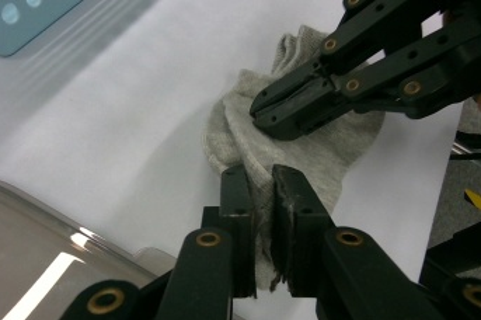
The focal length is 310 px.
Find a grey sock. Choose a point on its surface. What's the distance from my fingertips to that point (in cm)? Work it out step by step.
Where the fingertips would meet: at (261, 188), depth ≈ 11.4 cm
Grey sock: at (321, 153), depth ≈ 17.0 cm
Ahead = object depth − fingertip depth = 17.0 − 11.4 = 5.6 cm
Right of the fingertips ≈ 3.8 cm
Down from the fingertips ≈ -1.6 cm
Total distance = √(ahead² + right² + down²) = √(5.6² + 3.8² + (-1.6)²) = 7.0 cm
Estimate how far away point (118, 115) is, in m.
0.160
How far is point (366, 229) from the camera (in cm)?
16.6
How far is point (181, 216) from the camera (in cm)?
14.7
